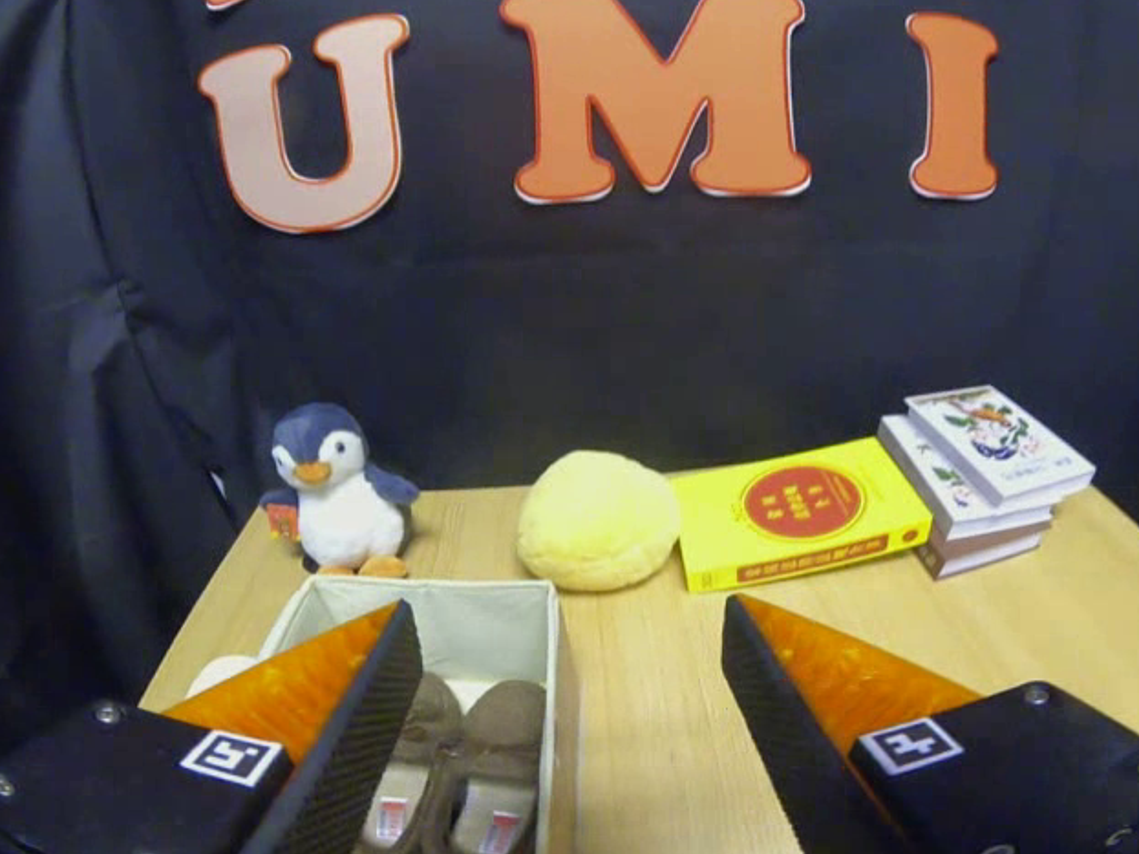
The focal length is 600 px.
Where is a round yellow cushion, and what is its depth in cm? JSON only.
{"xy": [598, 522], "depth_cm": 52.2}
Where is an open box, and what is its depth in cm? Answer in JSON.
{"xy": [553, 708], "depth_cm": 27.9}
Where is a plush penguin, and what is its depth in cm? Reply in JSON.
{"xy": [337, 491], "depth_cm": 56.3}
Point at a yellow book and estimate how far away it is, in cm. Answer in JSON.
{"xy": [799, 512], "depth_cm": 57.1}
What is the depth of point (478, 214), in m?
0.704
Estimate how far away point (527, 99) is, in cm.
63.3
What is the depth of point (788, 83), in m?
0.606
